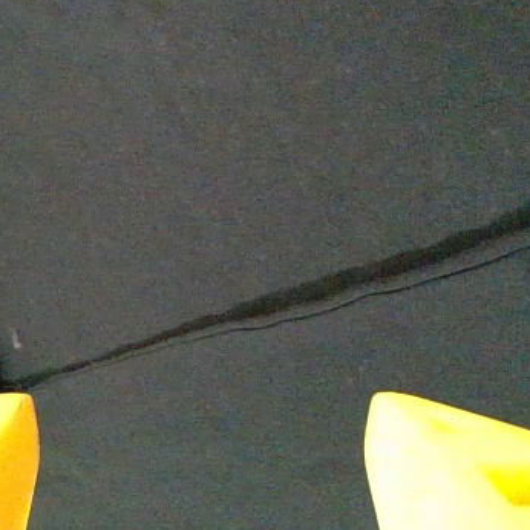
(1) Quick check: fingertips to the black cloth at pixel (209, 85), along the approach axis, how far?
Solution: 5.8 inches
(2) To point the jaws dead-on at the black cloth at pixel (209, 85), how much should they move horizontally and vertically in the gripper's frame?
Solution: Right 0.1 inches, up 0.5 inches
